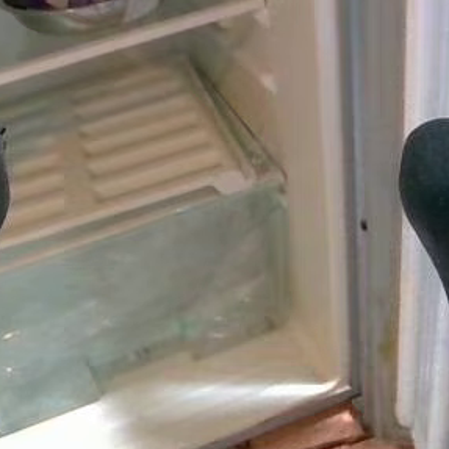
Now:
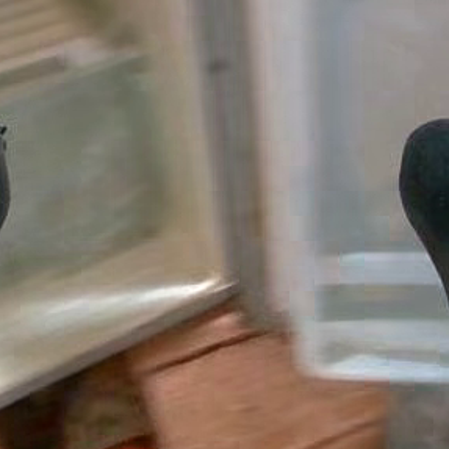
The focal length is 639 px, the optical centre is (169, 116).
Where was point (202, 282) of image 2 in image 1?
[324, 382]
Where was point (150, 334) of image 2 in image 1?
[275, 426]
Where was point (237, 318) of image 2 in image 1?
[356, 419]
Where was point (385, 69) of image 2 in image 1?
out of view
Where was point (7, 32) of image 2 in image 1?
[161, 152]
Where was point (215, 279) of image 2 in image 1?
[336, 380]
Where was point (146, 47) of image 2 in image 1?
[287, 176]
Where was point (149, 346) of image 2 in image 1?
[272, 436]
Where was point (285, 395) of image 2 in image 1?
out of view
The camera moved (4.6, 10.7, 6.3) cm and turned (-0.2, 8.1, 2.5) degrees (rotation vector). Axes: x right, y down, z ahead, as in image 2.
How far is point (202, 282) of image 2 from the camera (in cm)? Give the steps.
Match in image 1: (324, 382)
Lens distortion: small
Corrected for the turn = (324, 382) rotated by (0.2, -8.1, -2.5) degrees = (242, 368)
Disparity in y = 368 − 282 = 86 px
Pixels from centre = 368 − 116 = 252 px
Depth = (focal length × move down − pixels from centre × move ahead) / disparity = (639 × 10.7 − 252 × 6.3) / 86 = (6837.3 − 1587.6) / 86 = 5249.7 / 86 = 61.0 cm
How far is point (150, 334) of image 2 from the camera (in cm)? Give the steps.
Match in image 1: (275, 426)
Lens distortion: small
Corrected for the turn = (275, 426) rotated by (0.2, -8.1, -2.5) degrees = (197, 416)
Disparity in y = 416 − 334 = 82 px
Pixels from centre = 416 − 116 = 300 px
Depth = (focal length × move down − pixels from centre × move ahead) / disparity = (639 × 10.7 − 300 × 6.3) / 82 = (6837.3 − 1890) / 82 = 4947.3 / 82 = 60.3 cm
